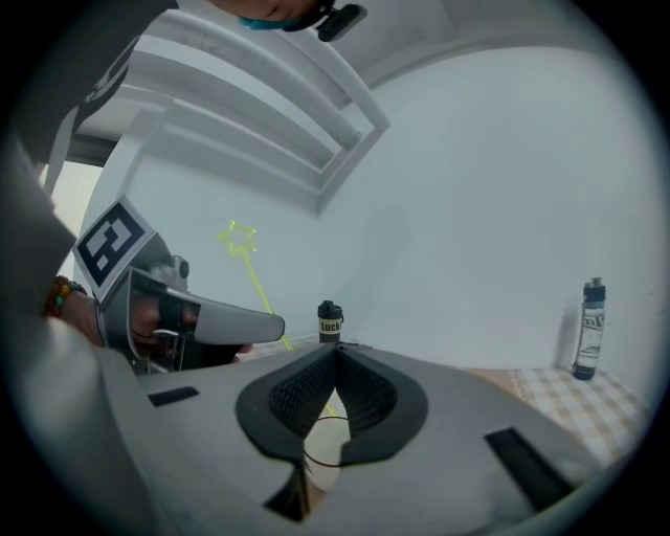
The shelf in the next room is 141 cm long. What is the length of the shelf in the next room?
141 cm
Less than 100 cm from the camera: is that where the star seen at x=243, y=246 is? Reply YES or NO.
YES
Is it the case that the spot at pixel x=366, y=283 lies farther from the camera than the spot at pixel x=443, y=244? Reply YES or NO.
YES
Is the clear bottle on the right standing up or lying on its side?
The clear bottle is standing upright.
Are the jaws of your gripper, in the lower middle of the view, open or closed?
Your gripper is partly open, with a gap between its jaws.
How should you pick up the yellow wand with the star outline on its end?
Gently, by its thin stem
